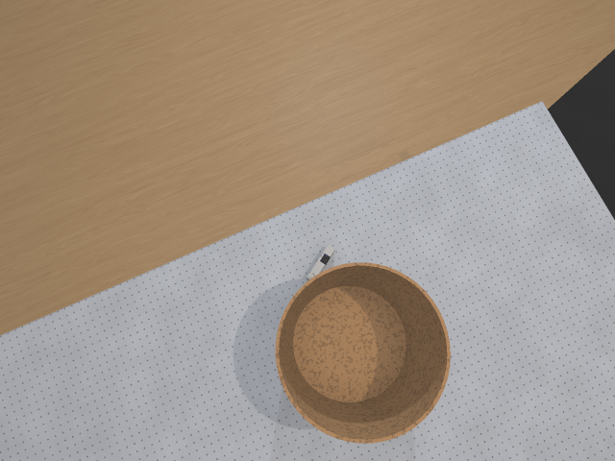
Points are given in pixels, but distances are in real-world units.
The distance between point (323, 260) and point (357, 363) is 14.7 centimetres.
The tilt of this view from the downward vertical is 12 deg.
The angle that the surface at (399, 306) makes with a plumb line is 6 deg.
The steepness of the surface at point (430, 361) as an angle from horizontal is 87 deg.
